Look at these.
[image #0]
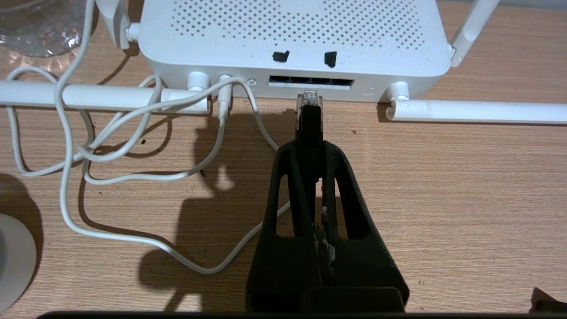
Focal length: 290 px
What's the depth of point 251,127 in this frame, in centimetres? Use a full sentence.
The z-distance from the camera to point 251,127 is 19.9 cm.
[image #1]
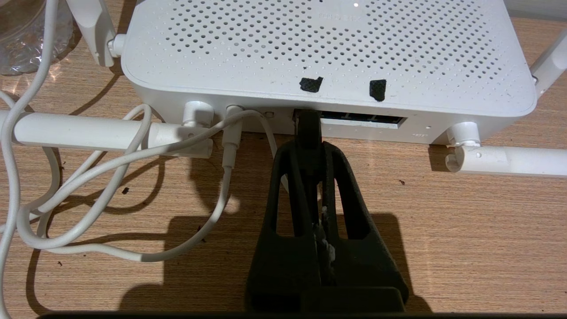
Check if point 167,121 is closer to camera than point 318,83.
nope
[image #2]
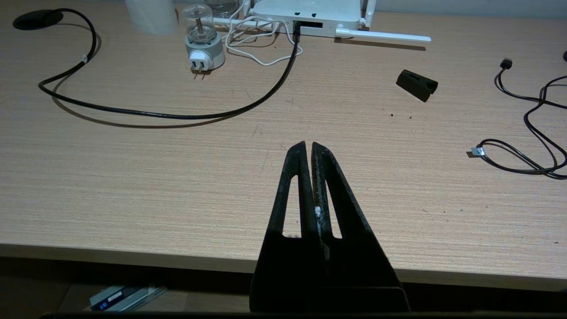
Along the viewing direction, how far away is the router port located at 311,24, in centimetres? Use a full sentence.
The router port located at 311,24 appears at a camera distance of 53.6 cm.
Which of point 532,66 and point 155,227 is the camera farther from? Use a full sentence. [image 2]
Between point 532,66 and point 155,227, the greater distance from the camera belongs to point 532,66.
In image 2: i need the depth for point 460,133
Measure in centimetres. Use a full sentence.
As far as I can tell, point 460,133 is 38.8 cm from the camera.
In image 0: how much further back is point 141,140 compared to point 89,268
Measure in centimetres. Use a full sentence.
The depth of point 141,140 exceeds that of point 89,268 by 2.8 cm.
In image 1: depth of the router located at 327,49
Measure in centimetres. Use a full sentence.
Relative to the camera, the router located at 327,49 sits at a depth of 13.9 cm.
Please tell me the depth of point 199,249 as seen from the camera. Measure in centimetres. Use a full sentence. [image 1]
Point 199,249 sits 13.5 cm from the camera.
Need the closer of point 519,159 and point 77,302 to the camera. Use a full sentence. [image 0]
Out of point 519,159 and point 77,302, closest to the camera is point 77,302.
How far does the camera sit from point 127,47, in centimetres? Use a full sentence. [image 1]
The distance from the camera to point 127,47 is 13.3 cm.
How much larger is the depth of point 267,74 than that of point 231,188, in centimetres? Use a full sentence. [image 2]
Compared with point 231,188, point 267,74 is farther from the lens by 13.8 cm.
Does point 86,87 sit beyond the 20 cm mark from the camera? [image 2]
yep
